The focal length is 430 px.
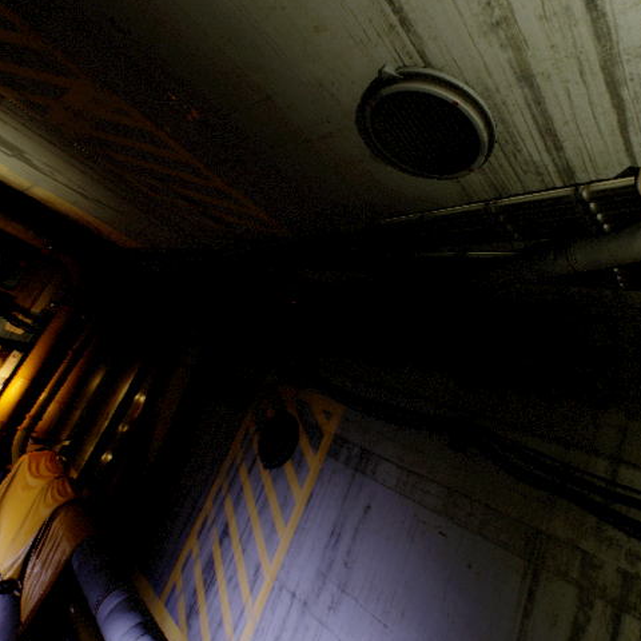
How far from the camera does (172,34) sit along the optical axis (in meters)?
2.75

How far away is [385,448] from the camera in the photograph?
546 centimetres

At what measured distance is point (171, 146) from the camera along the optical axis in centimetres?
435

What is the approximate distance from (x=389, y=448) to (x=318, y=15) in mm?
4661

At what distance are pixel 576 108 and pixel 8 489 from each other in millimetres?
11063

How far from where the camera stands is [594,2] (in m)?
1.47

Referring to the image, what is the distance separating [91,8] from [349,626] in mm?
6009

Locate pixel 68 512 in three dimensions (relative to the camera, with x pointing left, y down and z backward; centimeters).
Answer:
(406, 310, -771)

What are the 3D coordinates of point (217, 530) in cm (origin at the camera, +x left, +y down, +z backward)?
(151, 315, -689)

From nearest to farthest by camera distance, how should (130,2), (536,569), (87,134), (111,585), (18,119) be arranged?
(130,2) < (536,569) < (87,134) < (18,119) < (111,585)

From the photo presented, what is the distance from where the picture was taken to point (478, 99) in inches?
82.7

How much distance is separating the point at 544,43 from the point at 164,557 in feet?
27.4

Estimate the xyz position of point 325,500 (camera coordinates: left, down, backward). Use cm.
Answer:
(-10, 231, -575)

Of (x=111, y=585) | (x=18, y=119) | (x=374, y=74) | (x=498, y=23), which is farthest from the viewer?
(x=111, y=585)

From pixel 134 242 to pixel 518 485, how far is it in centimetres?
901

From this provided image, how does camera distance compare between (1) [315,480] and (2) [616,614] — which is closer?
(2) [616,614]

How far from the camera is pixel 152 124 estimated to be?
4.09 m

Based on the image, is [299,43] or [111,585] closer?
[299,43]

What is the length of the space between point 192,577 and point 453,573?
4.23 metres

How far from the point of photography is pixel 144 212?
23.5ft

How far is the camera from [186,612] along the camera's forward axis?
6.60 metres

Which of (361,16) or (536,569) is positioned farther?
(536,569)

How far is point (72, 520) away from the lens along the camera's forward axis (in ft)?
24.6
